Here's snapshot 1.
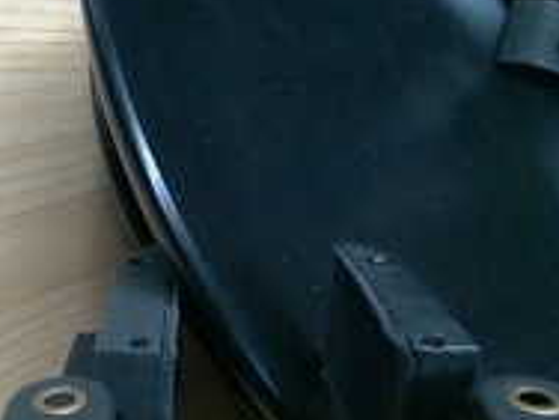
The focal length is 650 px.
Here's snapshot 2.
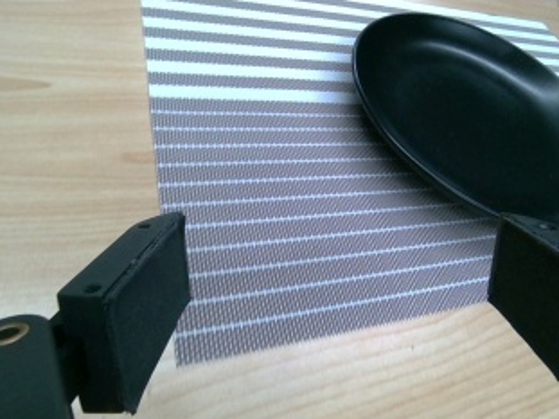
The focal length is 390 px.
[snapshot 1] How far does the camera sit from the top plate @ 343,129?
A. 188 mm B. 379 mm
A. 188 mm
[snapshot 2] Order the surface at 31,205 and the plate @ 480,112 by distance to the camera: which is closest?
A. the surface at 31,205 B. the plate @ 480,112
A. the surface at 31,205
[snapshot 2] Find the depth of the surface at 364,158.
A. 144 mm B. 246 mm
B. 246 mm
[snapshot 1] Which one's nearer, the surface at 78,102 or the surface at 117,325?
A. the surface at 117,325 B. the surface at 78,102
A. the surface at 117,325
